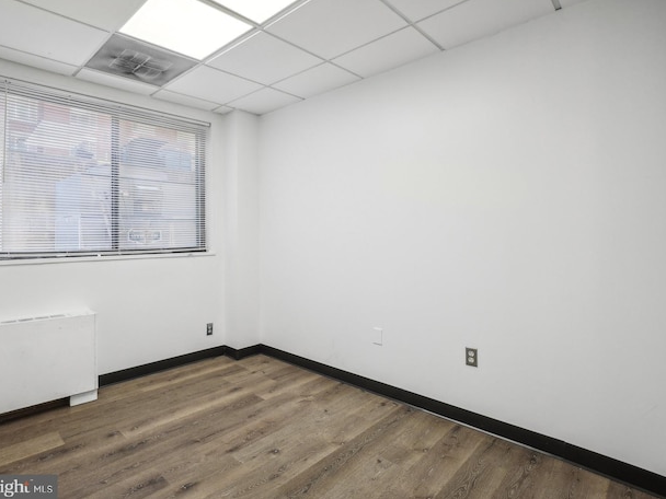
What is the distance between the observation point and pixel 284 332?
3851 millimetres

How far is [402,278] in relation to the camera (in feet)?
9.42

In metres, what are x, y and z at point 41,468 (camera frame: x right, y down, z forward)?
(-1.60, 1.21, 2.04)

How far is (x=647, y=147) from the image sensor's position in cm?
189

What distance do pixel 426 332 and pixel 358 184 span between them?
4.26ft

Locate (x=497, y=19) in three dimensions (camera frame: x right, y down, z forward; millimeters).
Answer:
(954, -1335, 2205)

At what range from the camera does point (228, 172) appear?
3973 millimetres

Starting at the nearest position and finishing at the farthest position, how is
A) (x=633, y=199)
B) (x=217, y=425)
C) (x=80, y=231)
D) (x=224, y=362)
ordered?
(x=633, y=199) → (x=217, y=425) → (x=80, y=231) → (x=224, y=362)

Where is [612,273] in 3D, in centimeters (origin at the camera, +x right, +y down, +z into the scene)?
(146, 12, 200)

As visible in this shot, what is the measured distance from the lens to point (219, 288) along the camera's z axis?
399 cm

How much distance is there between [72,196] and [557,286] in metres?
3.57

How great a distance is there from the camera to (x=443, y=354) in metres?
2.66

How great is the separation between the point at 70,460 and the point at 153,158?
8.25 ft

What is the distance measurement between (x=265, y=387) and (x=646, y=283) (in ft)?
8.78

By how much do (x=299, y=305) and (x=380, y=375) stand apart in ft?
3.49

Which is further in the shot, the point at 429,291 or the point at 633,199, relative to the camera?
the point at 429,291

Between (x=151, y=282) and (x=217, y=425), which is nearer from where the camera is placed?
(x=217, y=425)

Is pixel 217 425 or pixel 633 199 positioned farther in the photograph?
pixel 217 425

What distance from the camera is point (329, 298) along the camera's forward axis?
3.42 m

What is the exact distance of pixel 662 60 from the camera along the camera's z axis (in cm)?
184

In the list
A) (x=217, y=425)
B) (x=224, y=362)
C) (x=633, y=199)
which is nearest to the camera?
(x=633, y=199)

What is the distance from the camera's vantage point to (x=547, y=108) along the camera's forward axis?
2188mm

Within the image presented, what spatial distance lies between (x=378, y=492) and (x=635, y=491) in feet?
4.15
